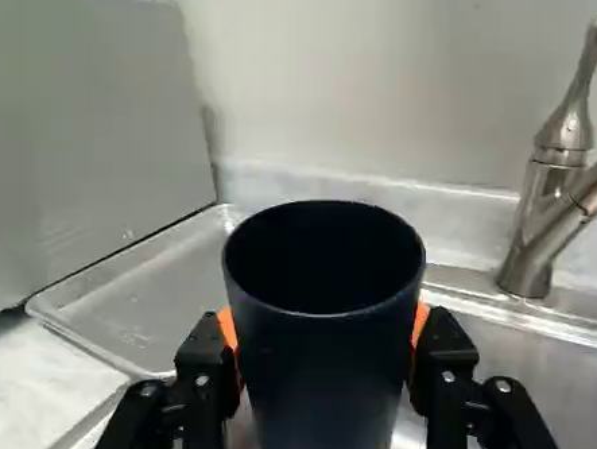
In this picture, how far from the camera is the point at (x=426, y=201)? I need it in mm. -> approx. 436 mm
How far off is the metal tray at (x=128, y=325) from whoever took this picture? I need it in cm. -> approx. 34.7 cm
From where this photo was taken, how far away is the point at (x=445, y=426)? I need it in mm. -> approx. 97 mm
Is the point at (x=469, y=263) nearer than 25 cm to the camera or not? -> no
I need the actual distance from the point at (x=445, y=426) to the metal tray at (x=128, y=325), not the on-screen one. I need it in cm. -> approx. 34.0 cm
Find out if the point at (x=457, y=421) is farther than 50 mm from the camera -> yes
